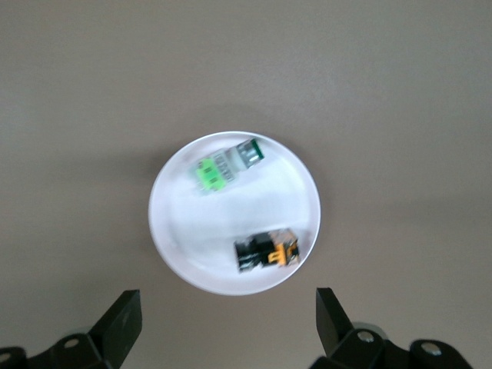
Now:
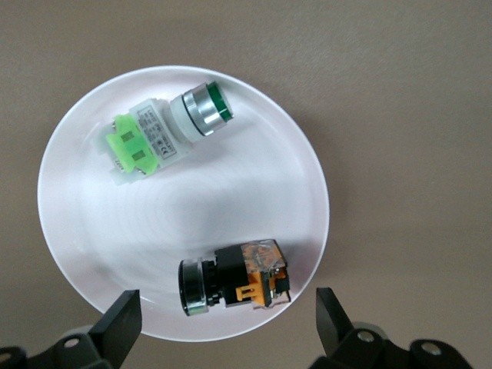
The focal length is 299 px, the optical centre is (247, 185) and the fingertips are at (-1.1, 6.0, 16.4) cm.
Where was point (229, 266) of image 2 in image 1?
[262, 242]
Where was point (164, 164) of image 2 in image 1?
[227, 185]
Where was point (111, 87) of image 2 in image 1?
[197, 143]
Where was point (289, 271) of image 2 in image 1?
[298, 244]
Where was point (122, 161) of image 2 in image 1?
[204, 183]
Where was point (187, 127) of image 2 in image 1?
[240, 164]
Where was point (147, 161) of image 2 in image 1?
[218, 183]
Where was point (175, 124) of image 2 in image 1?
[234, 162]
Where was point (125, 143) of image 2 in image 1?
[206, 173]
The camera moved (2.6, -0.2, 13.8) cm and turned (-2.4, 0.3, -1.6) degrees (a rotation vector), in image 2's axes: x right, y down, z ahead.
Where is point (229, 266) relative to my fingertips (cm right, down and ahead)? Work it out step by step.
In image 1: (262, 242)
Lens distortion: small
With the camera's turn undone = (262, 242) rotated by (2.4, -0.3, 1.6) degrees = (259, 229)
Disparity in y = 229 - 266 = -37 px
Pixels from centre = 229 - 185 = 44 px
Depth = (focal length * move down - pixels from centre * move ahead) / disparity = (299 * (-0.2) - 44 * 13.8) / (-37) = (-59.8 - 607.2) / (-37) = -667 / (-37) = 18.0 cm
Right of the camera = (x - centre x) * depth / focal length = (229 - 247) * 18.0 / 299 = -1.1 cm
Down from the camera = (y - centre y) * depth / focal length = (266 - 185) * 18.0 / 299 = 4.9 cm
Offset = (right, down, depth) - fingertips = (-1.1, 4.9, 18.0) - (-1.1, 6.0, 16.4) = (0.0, -1.1, 1.6) cm
Between the fingers? no
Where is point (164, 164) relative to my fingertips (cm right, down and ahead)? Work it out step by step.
In image 1: (227, 185)
Lens distortion: small
With the camera's turn undone = (227, 185) rotated by (2.4, -0.3, 1.6) degrees = (226, 172)
Disparity in x = 226 - 164 = 62 px
Pixels from centre = 226 - 247 = -21 px
Depth = (focal length * move right - pixels from centre * move ahead) / disparity = (299 * 2.6 - (-21) * 13.8) / 62 = (777.4 - (-289.8)) / 62 = 1067.2 / 62 = 17.2 cm
Right of the camera = (x - centre x) * depth / focal length = (164 - 247) * 17.2 / 299 = -4.8 cm
Down from the camera = (y - centre y) * depth / focal length = (164 - 185) * 17.2 / 299 = -1.2 cm
Offset = (right, down, depth) - fingertips = (-4.8, -1.2, 17.2) - (-1.1, 6.0, 16.4) = (-3.7, -7.2, 0.8) cm
Between the fingers? no
